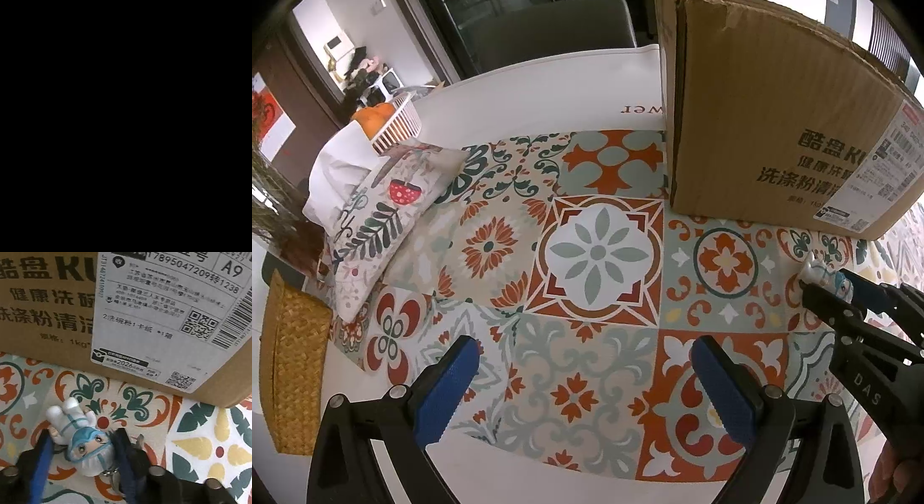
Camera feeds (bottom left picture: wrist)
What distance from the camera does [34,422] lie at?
125mm

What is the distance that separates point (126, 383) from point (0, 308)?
10.4 centimetres

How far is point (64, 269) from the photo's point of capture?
0.233ft

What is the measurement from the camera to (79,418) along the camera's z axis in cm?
11.3

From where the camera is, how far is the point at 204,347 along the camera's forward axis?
95mm

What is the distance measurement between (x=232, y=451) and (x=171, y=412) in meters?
0.06

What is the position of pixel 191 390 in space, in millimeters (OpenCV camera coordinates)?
(46, 8, 131)

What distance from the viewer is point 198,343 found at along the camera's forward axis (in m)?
0.09

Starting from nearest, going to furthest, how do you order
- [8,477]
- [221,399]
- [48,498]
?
[8,477] < [48,498] < [221,399]

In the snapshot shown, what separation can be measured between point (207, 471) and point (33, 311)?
0.15 meters

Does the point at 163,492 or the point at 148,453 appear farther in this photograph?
the point at 148,453

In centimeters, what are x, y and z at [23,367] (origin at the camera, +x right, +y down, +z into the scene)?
(-8.4, -0.9, 14.7)

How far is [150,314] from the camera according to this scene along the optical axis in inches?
3.35

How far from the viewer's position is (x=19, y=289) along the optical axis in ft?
0.27

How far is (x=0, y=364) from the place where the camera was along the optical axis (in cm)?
14.7

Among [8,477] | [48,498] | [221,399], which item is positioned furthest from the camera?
[221,399]

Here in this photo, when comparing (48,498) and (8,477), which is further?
(48,498)

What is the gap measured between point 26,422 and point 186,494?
0.11 meters

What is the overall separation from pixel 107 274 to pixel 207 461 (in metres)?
0.13

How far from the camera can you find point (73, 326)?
10.3cm

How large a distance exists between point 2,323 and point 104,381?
0.283 feet

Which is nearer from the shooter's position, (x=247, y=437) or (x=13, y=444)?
(x=13, y=444)

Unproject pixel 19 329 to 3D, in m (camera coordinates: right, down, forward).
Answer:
(-0.070, -0.034, 0.116)
